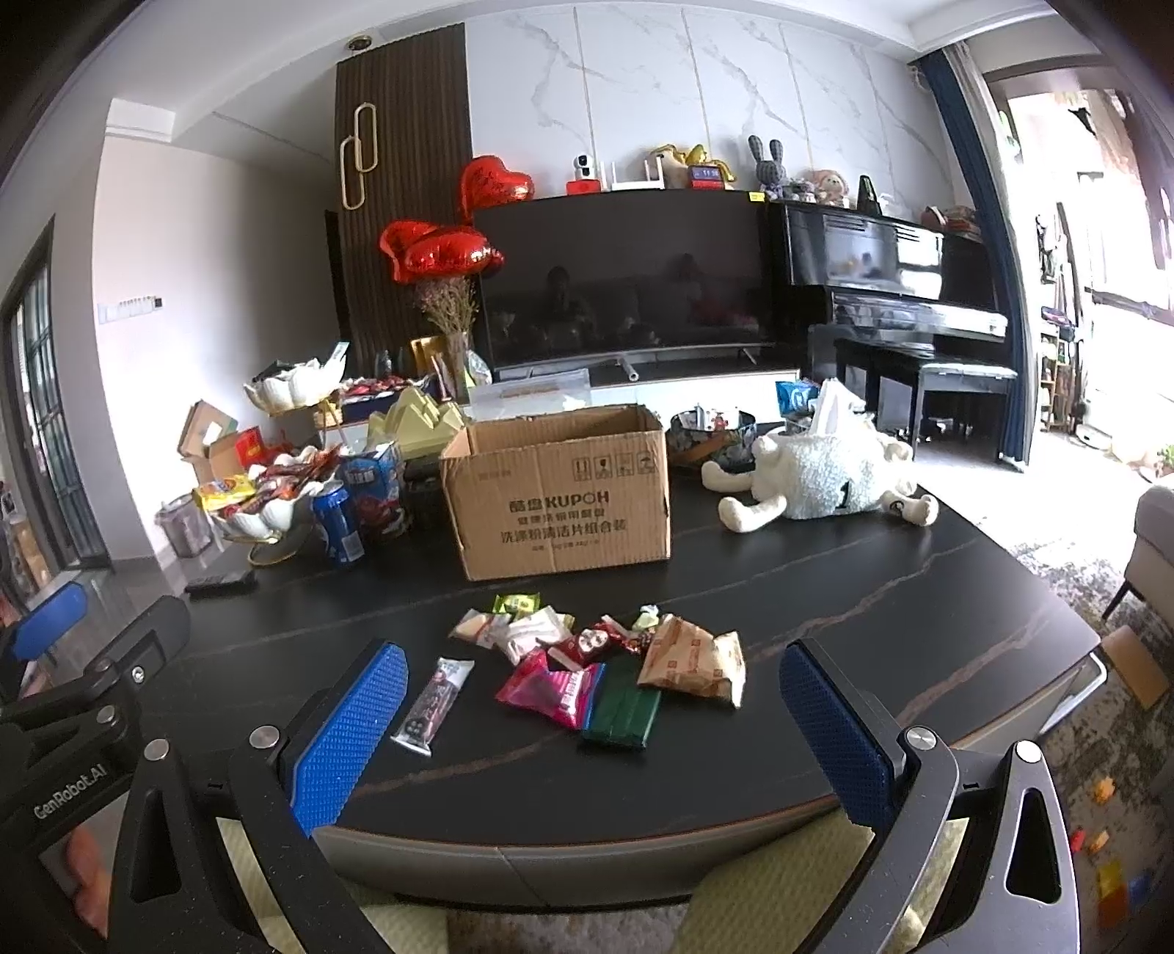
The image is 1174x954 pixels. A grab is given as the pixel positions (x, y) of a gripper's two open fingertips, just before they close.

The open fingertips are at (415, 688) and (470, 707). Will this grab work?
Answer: Yes

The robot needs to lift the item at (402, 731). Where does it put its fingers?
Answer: [[404, 700], [466, 721]]

